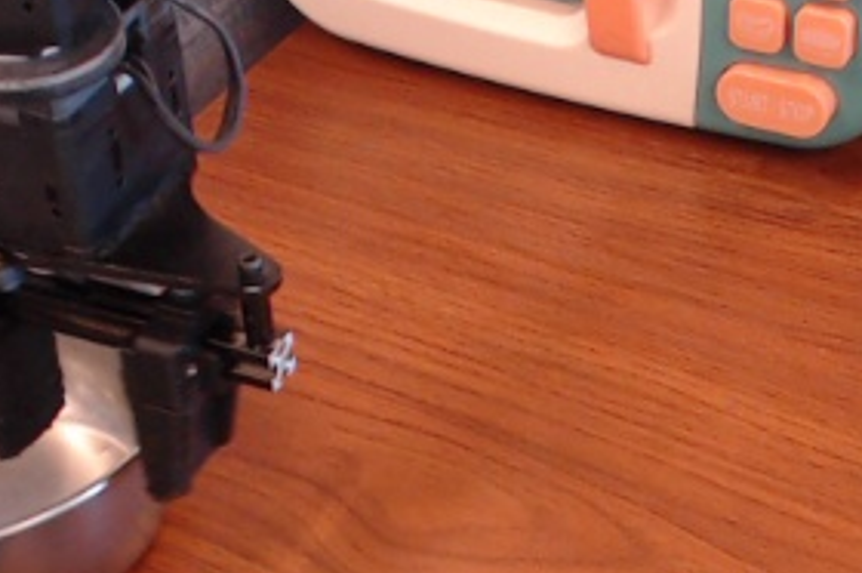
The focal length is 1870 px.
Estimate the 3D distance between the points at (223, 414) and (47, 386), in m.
0.049
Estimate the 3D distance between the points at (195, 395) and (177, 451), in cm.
1.6
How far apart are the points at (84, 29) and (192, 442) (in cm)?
9.4
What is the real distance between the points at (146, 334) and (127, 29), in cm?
6.3
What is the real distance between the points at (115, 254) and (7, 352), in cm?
5.6
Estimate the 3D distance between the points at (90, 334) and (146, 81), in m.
0.058
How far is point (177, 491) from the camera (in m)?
0.432
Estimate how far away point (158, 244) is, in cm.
40.1
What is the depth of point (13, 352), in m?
0.439
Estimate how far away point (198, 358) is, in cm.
40.9
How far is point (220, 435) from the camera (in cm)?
44.7
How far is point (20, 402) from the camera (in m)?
0.447
